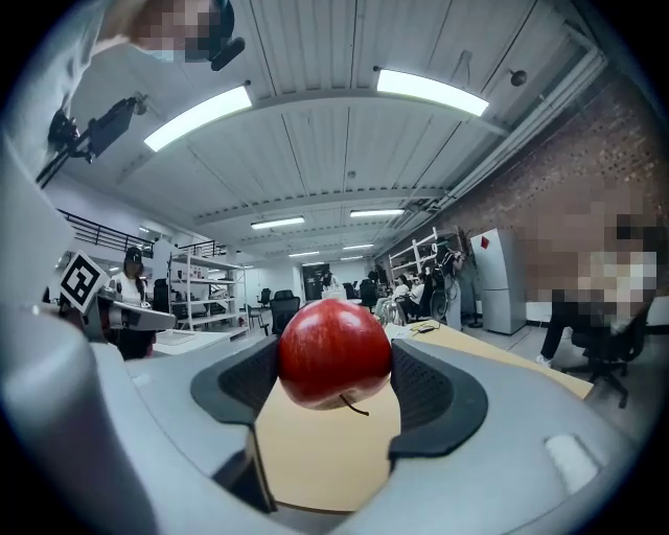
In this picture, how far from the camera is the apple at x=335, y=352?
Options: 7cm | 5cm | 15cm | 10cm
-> 7cm
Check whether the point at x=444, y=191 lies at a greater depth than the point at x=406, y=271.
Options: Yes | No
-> No
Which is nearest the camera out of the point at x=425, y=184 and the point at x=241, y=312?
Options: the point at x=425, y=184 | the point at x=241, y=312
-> the point at x=425, y=184
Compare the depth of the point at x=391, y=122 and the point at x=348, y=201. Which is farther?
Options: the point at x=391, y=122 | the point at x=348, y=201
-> the point at x=348, y=201
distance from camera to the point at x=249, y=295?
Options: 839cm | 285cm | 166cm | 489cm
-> 489cm
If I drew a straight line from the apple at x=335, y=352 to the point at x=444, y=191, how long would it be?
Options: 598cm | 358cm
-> 358cm
